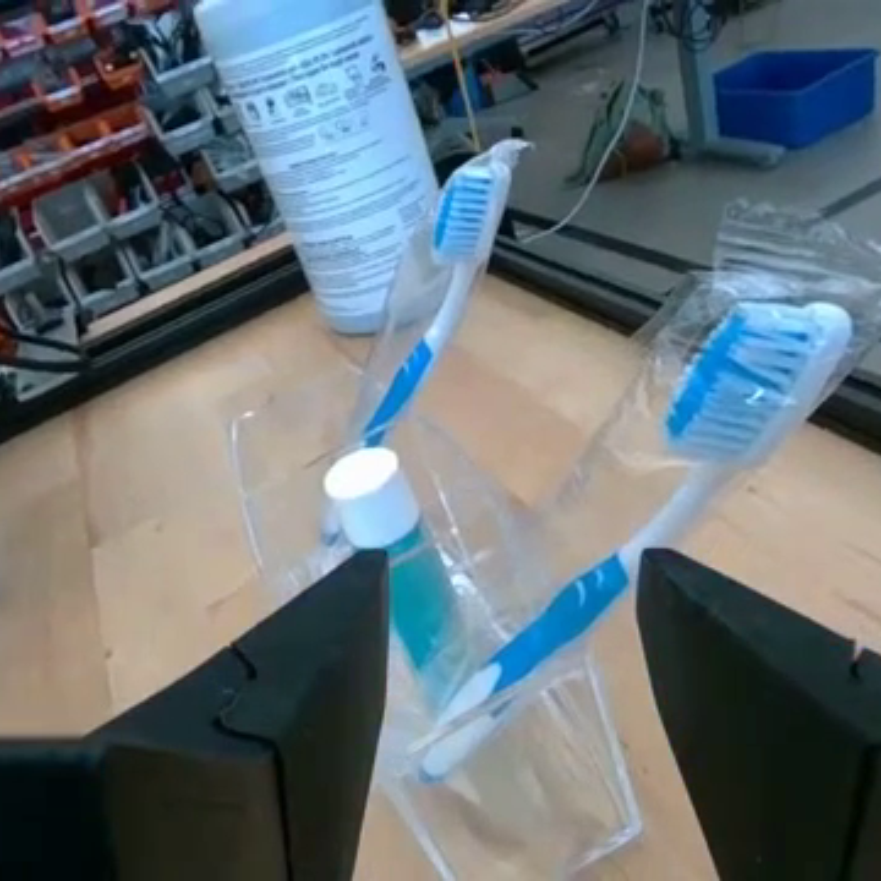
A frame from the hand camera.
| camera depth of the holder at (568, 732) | 243 millimetres. |
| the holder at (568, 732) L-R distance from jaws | Right 30 millimetres. |
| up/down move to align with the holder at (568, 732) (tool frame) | Down 113 millimetres. |
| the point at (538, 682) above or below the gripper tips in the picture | Below. |
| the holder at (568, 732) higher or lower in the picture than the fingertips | Lower. |
